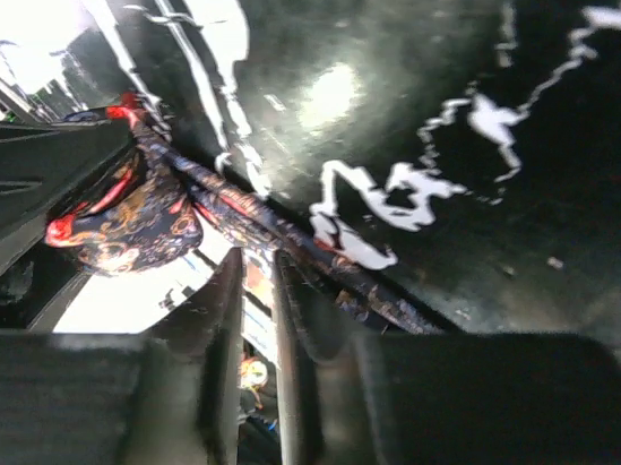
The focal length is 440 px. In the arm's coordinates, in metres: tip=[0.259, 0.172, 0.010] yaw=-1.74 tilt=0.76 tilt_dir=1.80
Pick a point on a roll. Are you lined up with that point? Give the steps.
Roll: pixel (118, 222)
Where the gripper would land if lowered vertically: (265, 247)
Offset right in the picture ≈ -0.042 m
Offset up in the picture ≈ 0.008 m
Picture right, in the arm's axes = (cos(yaw), sin(yaw)) = (cos(-1.74), sin(-1.74)) = (-0.168, -0.986)
Picture up, in the arm's axes = (-sin(yaw), cos(yaw)) = (0.986, -0.168)
Move = offset right · picture right + offset up · picture up = -0.042 · (-0.168, -0.986) + 0.008 · (0.986, -0.168) = (0.015, 0.040) m
New position = tip + move = (0.259, 0.172) + (0.015, 0.040) = (0.274, 0.212) m
Length of the move = √(0.015² + 0.040²) = 0.043 m
Lined up (within 0.02 m)? 0.043 ≥ 0.02, so no
